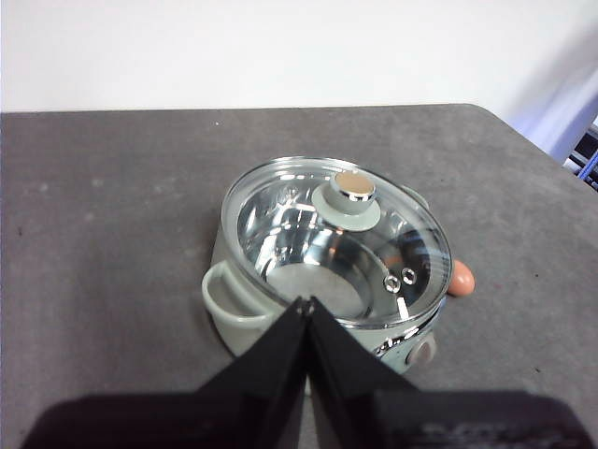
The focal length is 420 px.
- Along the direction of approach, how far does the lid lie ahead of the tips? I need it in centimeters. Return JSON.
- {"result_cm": 37.5}
